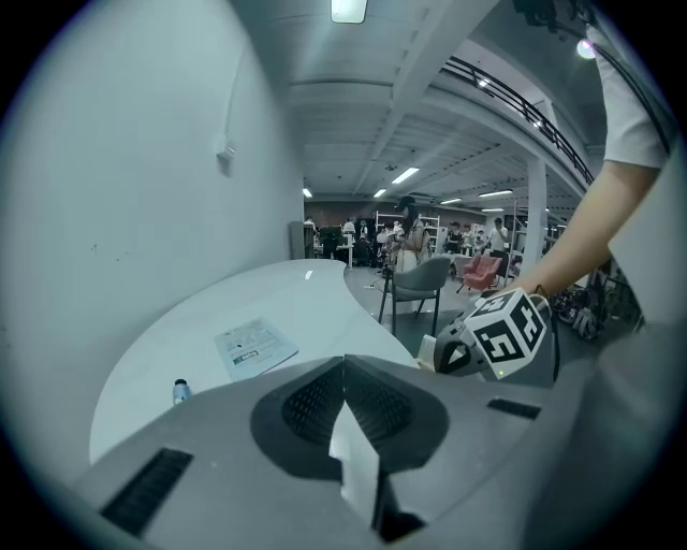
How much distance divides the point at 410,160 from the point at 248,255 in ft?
12.936

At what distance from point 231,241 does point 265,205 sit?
497 mm

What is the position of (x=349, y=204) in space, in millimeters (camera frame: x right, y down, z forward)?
(237, -2292, 4869)

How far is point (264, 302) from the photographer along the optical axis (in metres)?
0.431

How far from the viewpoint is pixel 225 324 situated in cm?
30.9

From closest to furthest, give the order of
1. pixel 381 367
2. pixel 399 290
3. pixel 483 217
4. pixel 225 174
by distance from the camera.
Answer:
pixel 381 367
pixel 225 174
pixel 399 290
pixel 483 217

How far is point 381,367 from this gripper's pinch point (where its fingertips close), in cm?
3.0

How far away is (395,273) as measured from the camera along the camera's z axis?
1245mm

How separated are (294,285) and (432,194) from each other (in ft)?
19.086

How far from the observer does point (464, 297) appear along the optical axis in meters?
2.811

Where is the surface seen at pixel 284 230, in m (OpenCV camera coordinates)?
(-0.560, -0.459, 1.514)

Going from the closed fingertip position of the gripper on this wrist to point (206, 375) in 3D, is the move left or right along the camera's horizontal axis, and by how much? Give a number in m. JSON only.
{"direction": "left", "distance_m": 0.212}

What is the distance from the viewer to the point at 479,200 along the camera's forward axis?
4311 mm

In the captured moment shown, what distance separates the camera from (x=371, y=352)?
26.2 cm

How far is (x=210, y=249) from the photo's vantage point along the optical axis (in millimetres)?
539

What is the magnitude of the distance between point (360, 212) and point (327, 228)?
1.426 m

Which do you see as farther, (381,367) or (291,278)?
(291,278)

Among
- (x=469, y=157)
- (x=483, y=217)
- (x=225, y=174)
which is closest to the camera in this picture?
(x=225, y=174)

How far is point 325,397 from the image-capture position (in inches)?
3.18

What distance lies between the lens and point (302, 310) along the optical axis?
0.397 metres

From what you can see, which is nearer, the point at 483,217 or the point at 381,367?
the point at 381,367

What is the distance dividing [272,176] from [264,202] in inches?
10.84

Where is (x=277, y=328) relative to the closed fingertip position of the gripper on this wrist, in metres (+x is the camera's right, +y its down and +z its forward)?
(-0.143, 0.054, 0.208)

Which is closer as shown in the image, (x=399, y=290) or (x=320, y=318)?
(x=320, y=318)

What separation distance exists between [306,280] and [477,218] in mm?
6593

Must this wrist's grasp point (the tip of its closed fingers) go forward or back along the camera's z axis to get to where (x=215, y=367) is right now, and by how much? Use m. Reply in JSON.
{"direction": "forward", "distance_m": 0.086}

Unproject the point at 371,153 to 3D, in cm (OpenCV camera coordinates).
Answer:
(59.6, -246.5, 273.2)
